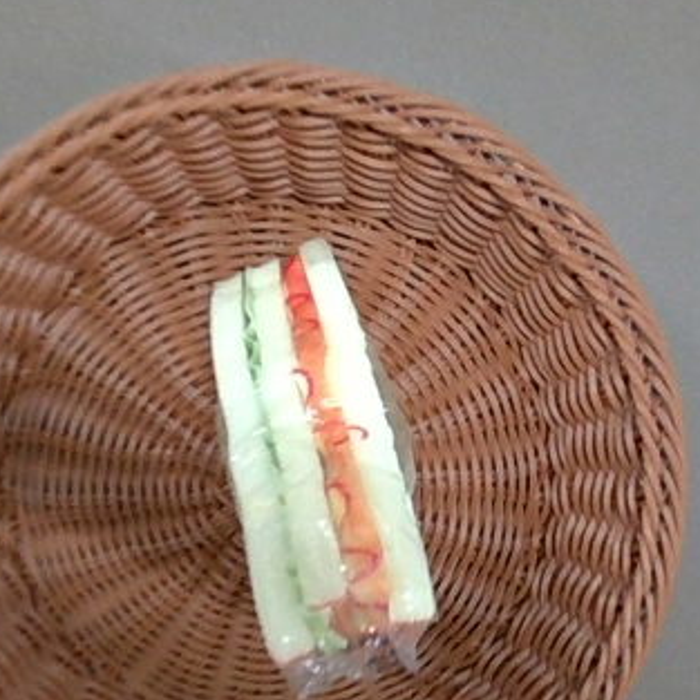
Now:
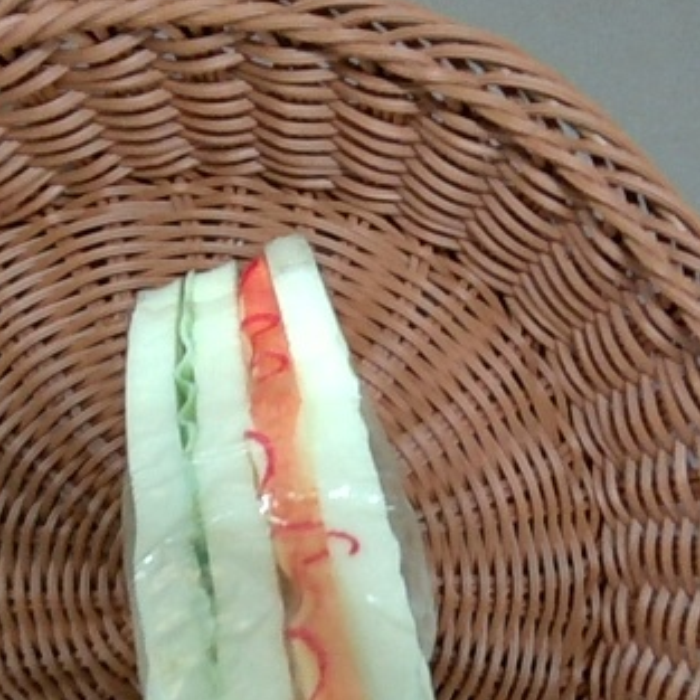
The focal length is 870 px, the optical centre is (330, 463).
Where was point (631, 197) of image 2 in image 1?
[543, 201]
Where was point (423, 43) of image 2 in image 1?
[398, 108]
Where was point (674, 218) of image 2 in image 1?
[572, 214]
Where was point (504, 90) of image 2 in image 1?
[453, 136]
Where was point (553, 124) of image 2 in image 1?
[488, 156]
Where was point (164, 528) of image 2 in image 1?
[246, 429]
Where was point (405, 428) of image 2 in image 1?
[402, 368]
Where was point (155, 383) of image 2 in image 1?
[231, 342]
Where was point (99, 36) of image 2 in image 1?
[185, 117]
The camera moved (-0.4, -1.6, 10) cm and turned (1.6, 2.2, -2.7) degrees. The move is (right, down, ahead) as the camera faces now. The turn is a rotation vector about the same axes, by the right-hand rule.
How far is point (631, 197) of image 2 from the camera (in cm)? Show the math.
Match in image 1: (543, 201)
Lens distortion: small
With the camera's turn undone = (543, 201) rotated by (-1.6, -2.2, 2.7) degrees = (518, 239)
Disparity in x = 518 - 631 = -113 px
Pixels from centre = 518 - 330 = 188 px
Depth = (focal length * move right - pixels from centre * move ahead) / disparity = (870 * (-0.4) - 188 * 10) / (-113) = (-348 - 1880) / (-113) = -2228 / (-113) = 19.7 cm
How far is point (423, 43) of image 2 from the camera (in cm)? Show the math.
Match in image 1: (398, 108)
Lens distortion: small
With the camera's turn undone = (398, 108) rotated by (-1.6, -2.2, 2.7) degrees = (380, 140)
Disparity in y = 140 - 43 = 97 px
Pixels from centre = 140 - 463 = -323 px
Depth = (focal length * move down - pixels from centre * move ahead) / disparity = (870 * (-1.6) - (-323) * 10) / 97 = (-1392 - (-3230)) / 97 = 1838 / 97 = 18.9 cm
